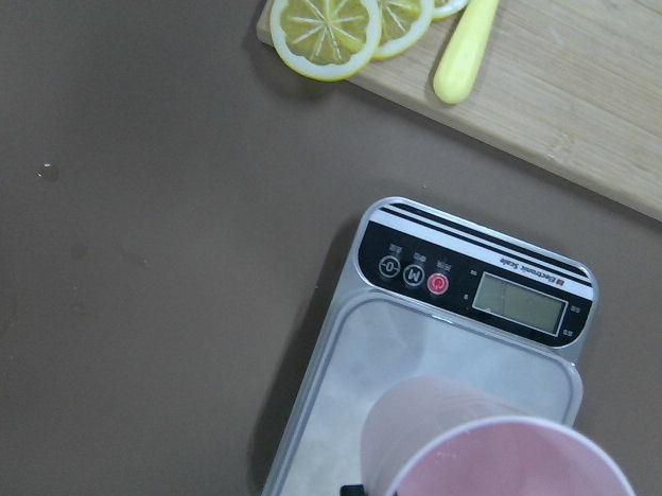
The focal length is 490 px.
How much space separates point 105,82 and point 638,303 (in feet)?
1.131

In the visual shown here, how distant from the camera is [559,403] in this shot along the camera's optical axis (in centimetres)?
26.8

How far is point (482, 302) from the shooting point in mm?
277

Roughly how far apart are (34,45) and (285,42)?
136 millimetres

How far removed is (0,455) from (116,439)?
0.062m

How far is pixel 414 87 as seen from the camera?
27.4 centimetres

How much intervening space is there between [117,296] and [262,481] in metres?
0.135

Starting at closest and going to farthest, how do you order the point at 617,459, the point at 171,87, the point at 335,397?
the point at 335,397 < the point at 171,87 < the point at 617,459

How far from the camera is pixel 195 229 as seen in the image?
27.8 cm

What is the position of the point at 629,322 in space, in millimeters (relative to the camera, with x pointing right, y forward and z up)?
(189, 311, -47)

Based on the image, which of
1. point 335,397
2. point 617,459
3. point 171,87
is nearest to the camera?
point 335,397

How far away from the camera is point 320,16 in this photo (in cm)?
26.1

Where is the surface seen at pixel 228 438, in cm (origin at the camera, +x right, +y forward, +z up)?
(-5.9, 28.3, -10.9)

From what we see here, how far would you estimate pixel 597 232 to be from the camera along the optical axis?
1.008ft

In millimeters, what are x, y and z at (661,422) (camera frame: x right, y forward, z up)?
(213, 316, -113)

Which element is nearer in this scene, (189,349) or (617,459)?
(189,349)

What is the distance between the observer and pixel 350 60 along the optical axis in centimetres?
26.2

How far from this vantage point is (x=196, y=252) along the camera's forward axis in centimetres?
27.8

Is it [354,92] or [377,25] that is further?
[354,92]

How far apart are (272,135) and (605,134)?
7.69 inches

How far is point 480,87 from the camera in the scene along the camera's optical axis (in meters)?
0.280

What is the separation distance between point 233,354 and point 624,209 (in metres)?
0.256

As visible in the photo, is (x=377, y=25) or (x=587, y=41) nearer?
(x=377, y=25)
